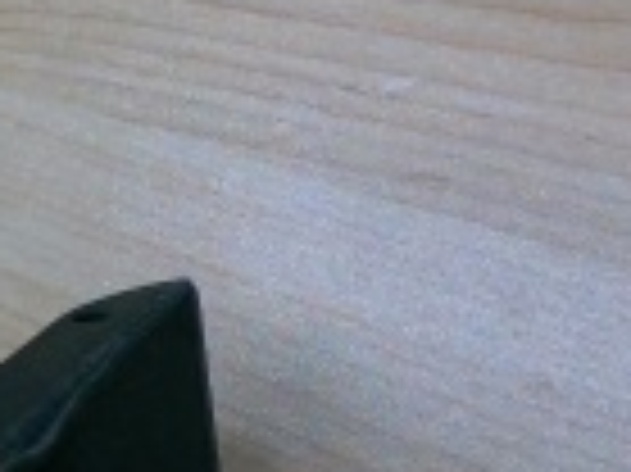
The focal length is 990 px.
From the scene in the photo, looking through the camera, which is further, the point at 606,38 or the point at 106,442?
the point at 606,38

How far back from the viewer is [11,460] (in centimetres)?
6.6

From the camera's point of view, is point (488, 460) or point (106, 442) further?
point (488, 460)

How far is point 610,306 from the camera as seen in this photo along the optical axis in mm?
104

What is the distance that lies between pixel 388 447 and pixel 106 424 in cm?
3.5

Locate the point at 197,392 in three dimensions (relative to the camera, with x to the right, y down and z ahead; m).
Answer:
(-0.010, 0.014, 0.089)

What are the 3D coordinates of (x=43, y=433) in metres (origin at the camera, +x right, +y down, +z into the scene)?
(-0.017, 0.013, 0.070)

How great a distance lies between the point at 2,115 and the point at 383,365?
0.195 feet

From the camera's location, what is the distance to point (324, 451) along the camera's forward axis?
0.338ft

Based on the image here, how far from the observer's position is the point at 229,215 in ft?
0.394

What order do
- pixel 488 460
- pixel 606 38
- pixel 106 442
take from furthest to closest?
pixel 606 38 > pixel 488 460 > pixel 106 442

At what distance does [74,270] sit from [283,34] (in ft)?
0.130

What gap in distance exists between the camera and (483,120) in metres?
0.120

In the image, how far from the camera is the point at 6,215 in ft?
0.414

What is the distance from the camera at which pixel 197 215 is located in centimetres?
12.1

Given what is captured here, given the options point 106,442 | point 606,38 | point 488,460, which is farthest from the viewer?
point 606,38

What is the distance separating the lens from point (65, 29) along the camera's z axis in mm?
139

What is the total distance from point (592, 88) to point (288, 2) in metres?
0.042

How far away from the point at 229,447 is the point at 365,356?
0.017 meters

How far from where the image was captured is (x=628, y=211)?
110mm

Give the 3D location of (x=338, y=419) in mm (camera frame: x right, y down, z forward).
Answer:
(3, 19, 105)

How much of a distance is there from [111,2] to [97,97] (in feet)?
0.051
